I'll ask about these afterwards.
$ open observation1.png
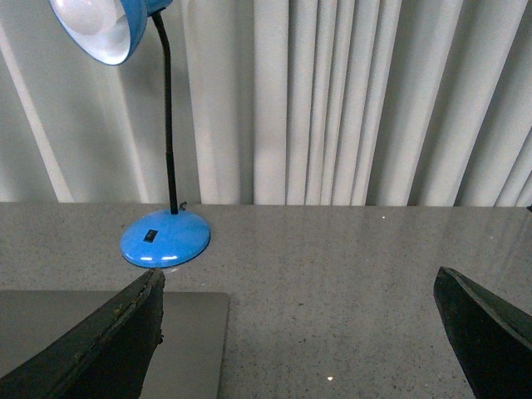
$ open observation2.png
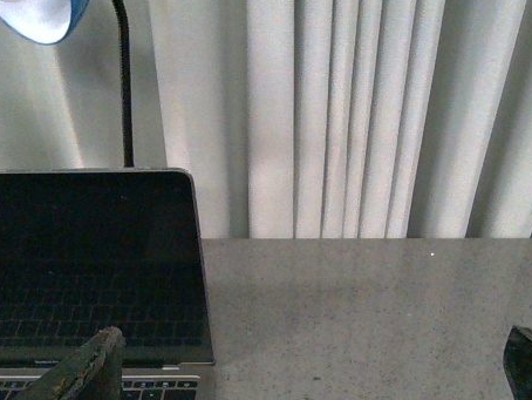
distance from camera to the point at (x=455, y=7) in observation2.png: 20 in
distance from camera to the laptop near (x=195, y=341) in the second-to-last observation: 14 in
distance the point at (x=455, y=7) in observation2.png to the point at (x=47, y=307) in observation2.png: 20 in
